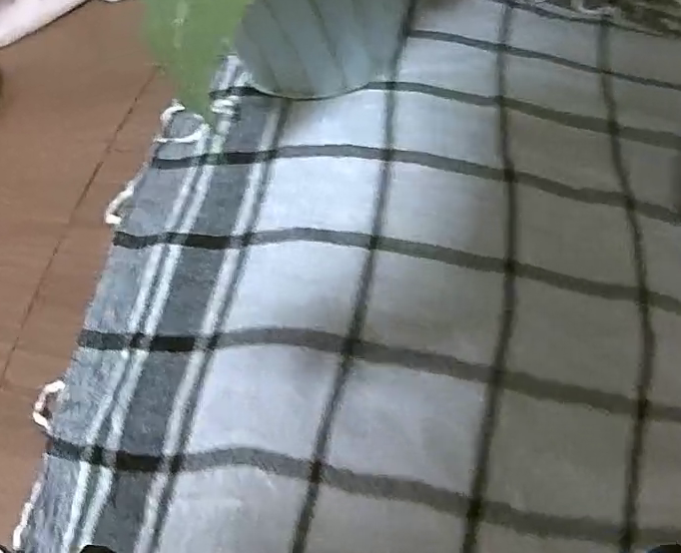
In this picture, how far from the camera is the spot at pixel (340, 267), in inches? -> 10.6 inches
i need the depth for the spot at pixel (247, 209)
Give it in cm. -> 29.5 centimetres
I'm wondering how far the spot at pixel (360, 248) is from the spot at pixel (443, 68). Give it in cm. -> 13.2 centimetres
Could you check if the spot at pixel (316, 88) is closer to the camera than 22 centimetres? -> nope
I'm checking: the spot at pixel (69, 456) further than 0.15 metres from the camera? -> yep
